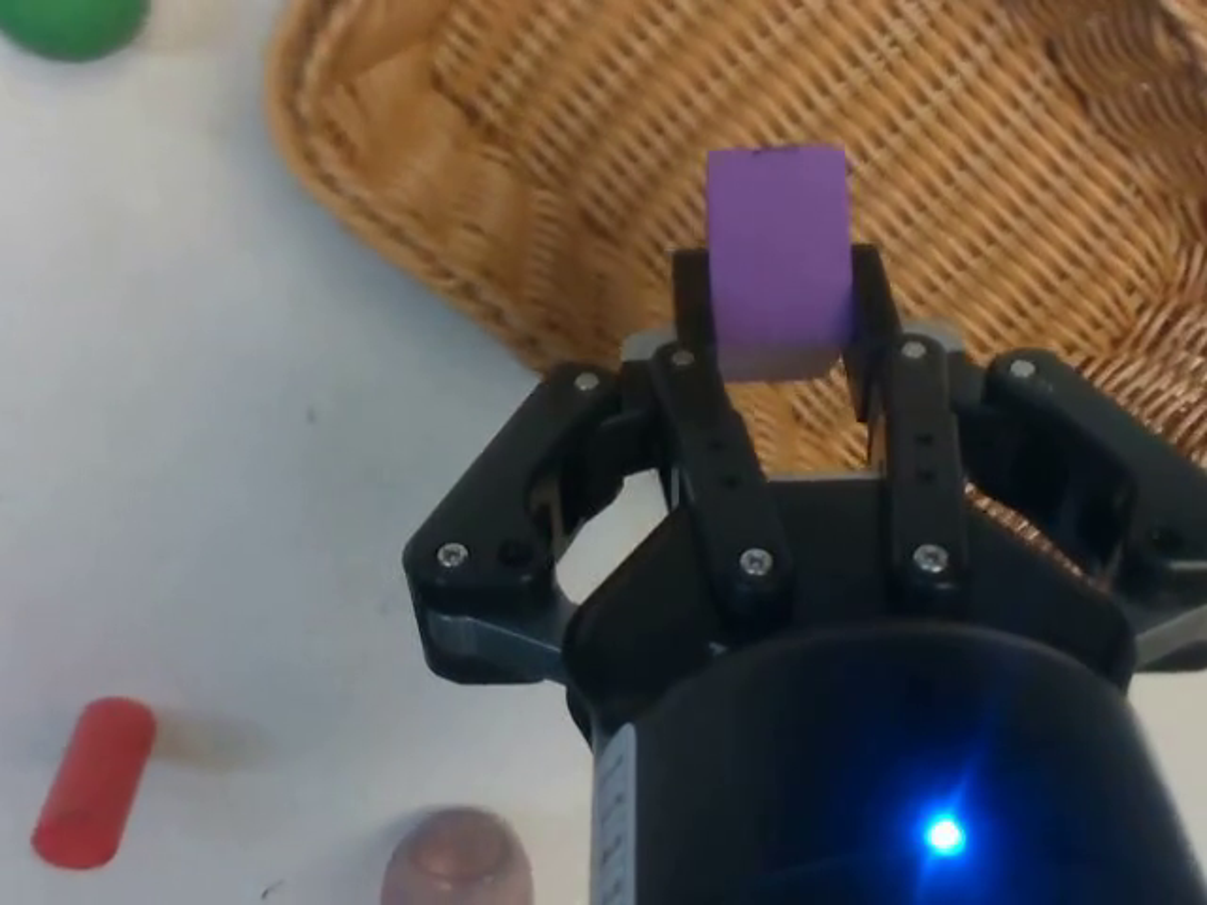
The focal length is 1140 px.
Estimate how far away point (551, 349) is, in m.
0.316
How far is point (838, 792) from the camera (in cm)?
10.4
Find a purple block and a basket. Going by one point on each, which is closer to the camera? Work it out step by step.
Purple block: at (774, 338), depth: about 20.3 cm
Basket: at (513, 146), depth: about 33.9 cm
Depths: 20.3 < 33.9
Closer to the camera: purple block
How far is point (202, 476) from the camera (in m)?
0.399
